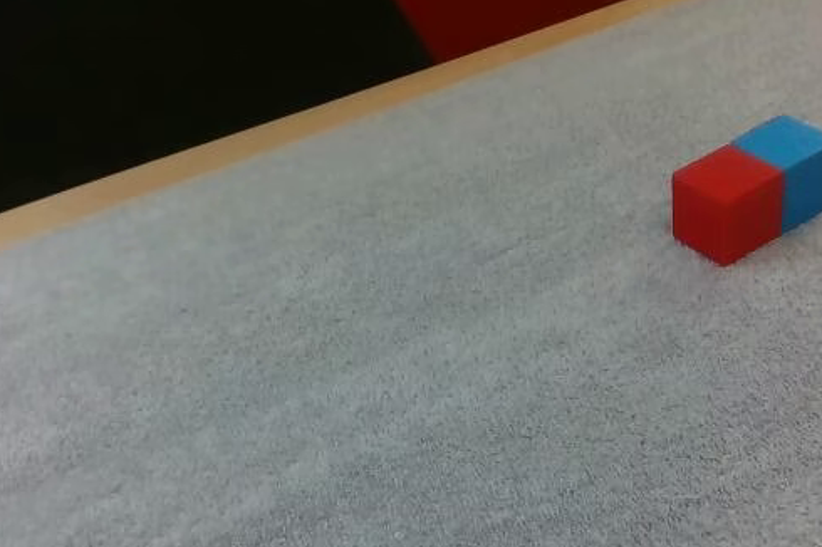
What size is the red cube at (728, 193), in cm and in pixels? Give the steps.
Real size ≈ 6.2 cm
Edges: (728, 146), (728, 264)
Apparent size = 264 - 146 = 118 px
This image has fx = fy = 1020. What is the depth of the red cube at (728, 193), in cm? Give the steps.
Depth = focal length * real size / apparent size = 1020 * 6.2 / 118 = 53.6 cm
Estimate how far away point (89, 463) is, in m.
0.48
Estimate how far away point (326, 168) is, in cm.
65.5
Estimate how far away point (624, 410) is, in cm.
45.9
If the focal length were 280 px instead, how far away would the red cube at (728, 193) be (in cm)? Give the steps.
Depth = focal length * real size / apparent size = 280 * 6.2 / 118 = 14.7 cm
